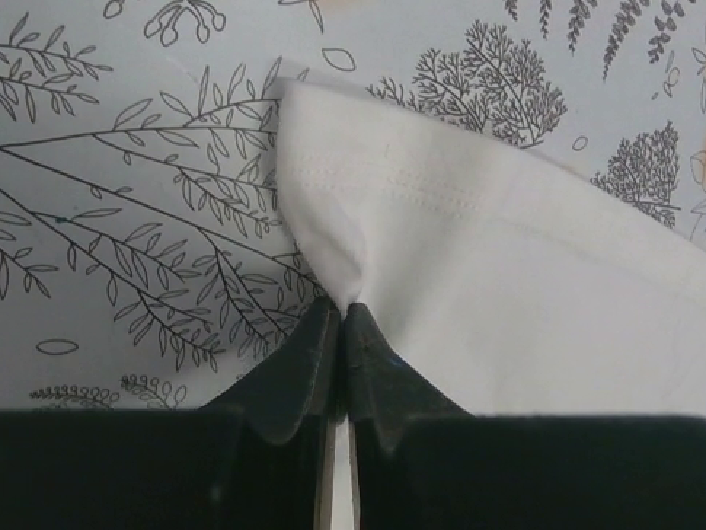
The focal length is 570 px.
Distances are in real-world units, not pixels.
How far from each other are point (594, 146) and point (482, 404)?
95mm

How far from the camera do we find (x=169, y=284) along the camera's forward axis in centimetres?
13.0

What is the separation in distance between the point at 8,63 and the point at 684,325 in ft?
0.873

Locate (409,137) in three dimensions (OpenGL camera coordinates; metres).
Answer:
(0.014, 0.033, -0.145)

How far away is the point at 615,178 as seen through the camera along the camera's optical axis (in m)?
0.193

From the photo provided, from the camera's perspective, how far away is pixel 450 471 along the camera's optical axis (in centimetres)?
3.2

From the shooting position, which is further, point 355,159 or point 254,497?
point 355,159

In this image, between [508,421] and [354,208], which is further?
[354,208]

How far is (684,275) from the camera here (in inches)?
9.35

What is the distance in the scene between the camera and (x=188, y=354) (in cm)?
13.9

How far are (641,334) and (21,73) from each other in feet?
0.771

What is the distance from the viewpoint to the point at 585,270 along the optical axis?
203 mm

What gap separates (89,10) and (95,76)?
1.2 cm

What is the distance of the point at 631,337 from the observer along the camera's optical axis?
9.25 inches

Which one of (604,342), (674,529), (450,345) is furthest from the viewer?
(604,342)

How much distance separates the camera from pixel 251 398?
0.084 meters

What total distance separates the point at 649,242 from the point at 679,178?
26 mm

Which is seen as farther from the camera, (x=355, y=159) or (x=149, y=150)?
(x=355, y=159)

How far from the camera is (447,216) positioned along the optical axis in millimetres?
162

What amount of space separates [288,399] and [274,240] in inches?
2.42

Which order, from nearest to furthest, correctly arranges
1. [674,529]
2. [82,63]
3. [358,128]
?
[674,529] → [82,63] → [358,128]

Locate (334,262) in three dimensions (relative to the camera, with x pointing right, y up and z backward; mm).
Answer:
(-5, 1, -147)

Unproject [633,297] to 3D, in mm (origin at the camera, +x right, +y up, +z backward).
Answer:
(110, -13, -225)
